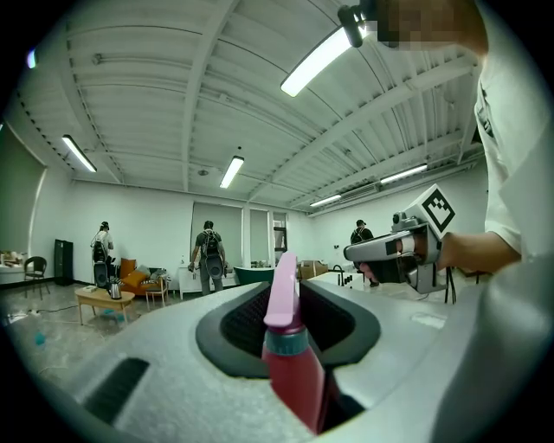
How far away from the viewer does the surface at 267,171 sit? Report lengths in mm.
3045 millimeters

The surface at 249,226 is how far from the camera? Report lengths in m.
4.459 meters

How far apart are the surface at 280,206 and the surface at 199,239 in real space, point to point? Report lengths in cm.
327.2 centimeters

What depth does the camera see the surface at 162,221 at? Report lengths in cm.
283.0 centimeters

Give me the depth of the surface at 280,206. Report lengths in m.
5.061 meters

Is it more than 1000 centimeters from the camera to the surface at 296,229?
no

